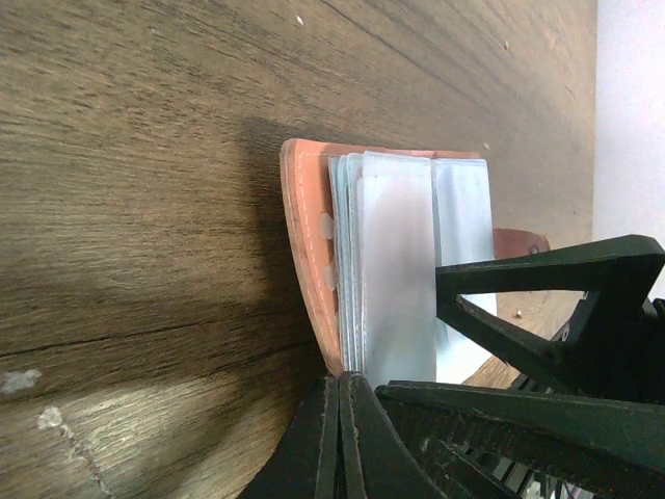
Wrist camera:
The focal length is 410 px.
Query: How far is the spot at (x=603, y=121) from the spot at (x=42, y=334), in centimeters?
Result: approx 76.3 cm
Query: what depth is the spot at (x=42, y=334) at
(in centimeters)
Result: 6.5 cm from the camera.
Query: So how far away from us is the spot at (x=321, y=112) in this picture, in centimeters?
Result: Its depth is about 11.8 cm.
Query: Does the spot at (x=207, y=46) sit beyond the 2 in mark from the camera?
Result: Yep
